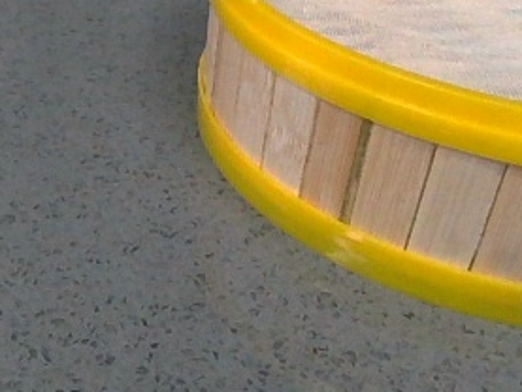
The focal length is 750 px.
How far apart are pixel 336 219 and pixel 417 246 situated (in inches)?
0.96

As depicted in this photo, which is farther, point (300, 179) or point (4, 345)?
point (300, 179)

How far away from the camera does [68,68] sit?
1.056ft

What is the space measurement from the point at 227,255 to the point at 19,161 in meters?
0.084

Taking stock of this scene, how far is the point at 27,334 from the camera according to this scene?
19.9 cm

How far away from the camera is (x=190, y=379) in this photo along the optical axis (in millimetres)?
197

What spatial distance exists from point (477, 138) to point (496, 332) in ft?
0.202

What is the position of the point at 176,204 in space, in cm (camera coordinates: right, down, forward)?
(-2.9, 0.3, 25.4)

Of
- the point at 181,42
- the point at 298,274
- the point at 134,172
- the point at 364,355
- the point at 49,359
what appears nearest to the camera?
the point at 49,359

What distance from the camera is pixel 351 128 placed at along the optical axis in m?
0.217

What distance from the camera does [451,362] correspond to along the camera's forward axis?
217mm

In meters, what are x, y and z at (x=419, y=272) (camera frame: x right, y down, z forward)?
(0.044, 0.021, 0.228)

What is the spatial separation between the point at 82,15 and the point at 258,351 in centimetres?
22.5

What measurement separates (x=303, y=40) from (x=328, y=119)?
2.4cm

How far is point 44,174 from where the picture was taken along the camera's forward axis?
0.257 meters

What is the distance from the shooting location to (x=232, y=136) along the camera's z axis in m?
0.259

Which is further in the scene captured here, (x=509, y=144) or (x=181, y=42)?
(x=181, y=42)

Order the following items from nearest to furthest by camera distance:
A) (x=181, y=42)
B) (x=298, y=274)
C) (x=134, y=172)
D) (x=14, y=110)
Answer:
(x=298, y=274) < (x=134, y=172) < (x=14, y=110) < (x=181, y=42)

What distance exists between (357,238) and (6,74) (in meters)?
0.170

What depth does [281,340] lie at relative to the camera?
21.3 cm

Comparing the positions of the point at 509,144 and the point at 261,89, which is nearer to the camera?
the point at 509,144

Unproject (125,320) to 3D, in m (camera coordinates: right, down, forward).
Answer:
(-0.038, 0.035, 0.209)

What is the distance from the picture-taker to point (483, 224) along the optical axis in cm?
21.5
